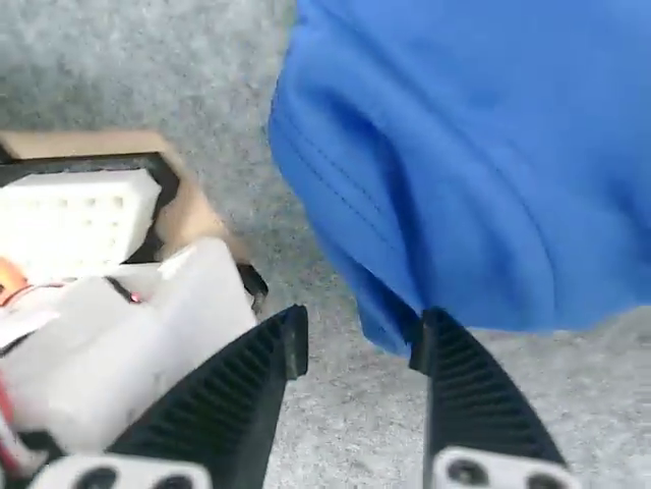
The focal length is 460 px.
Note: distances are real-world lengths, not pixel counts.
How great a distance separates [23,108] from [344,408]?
0.174 meters

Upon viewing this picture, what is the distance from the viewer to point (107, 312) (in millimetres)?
127

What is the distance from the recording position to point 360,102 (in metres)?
0.143

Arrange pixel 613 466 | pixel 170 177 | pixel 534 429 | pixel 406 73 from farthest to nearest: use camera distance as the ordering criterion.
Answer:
1. pixel 613 466
2. pixel 170 177
3. pixel 406 73
4. pixel 534 429

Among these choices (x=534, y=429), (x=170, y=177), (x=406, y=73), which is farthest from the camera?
(x=170, y=177)

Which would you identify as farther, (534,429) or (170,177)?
(170,177)

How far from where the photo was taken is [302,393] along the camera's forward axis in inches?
8.17

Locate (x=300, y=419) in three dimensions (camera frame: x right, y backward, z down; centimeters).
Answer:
(-1.7, -21.5, 8.1)

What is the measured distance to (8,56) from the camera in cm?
15.4

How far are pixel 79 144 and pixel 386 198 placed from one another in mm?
113

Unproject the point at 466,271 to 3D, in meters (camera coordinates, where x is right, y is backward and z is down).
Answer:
(0.047, -0.166, 0.009)

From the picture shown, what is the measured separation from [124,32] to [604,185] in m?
0.160

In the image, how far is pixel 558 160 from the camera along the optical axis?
144 mm

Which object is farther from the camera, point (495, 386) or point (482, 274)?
point (482, 274)

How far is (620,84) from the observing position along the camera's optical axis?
5.24 inches

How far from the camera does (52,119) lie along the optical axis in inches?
6.42

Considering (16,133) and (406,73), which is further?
(16,133)

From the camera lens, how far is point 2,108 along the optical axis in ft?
0.537

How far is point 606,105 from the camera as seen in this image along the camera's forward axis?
0.136m

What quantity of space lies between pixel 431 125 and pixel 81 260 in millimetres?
132

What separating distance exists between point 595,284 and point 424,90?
9.2cm

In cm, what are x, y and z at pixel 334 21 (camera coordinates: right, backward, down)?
(0.0, -13.5, -6.6)

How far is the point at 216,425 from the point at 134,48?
122mm
